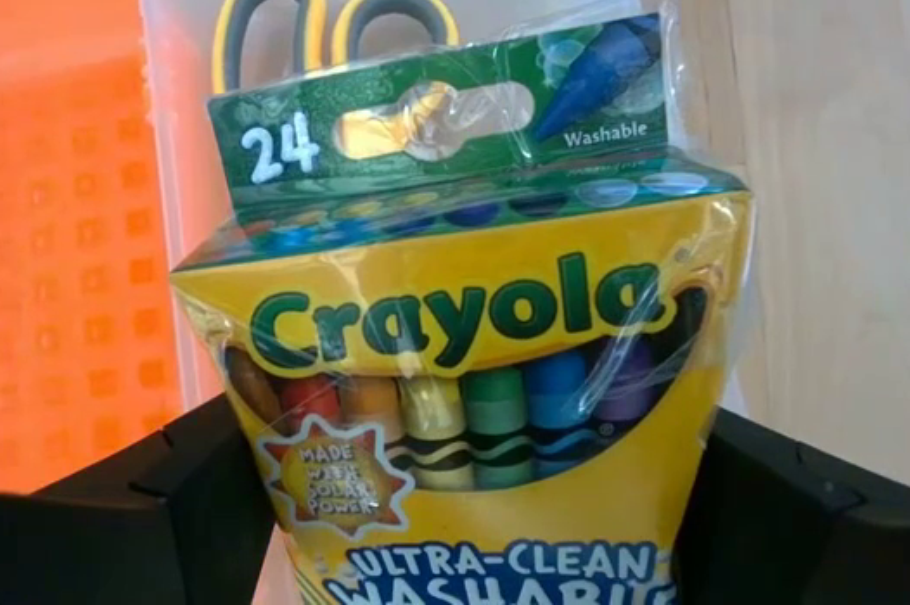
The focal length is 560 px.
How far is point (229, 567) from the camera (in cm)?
7.6
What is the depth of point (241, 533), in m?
0.079
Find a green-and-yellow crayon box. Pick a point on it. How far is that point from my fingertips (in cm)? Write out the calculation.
Where the fingertips would meet: at (461, 397), depth ≈ 11.0 cm
Green-and-yellow crayon box: at (461, 296), depth ≈ 6.6 cm
Forward = object depth − fingertip depth = 6.6 − 11.0 = -4.4 cm
Right of the fingertips ≈ -0.4 cm
Down from the fingertips ≈ -1.9 cm
Straight-line distance = √(forward² + right² + down²) = √((-4.4)² + (-0.4)² + (-1.9)²) = 4.8 cm
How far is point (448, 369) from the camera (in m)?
0.069
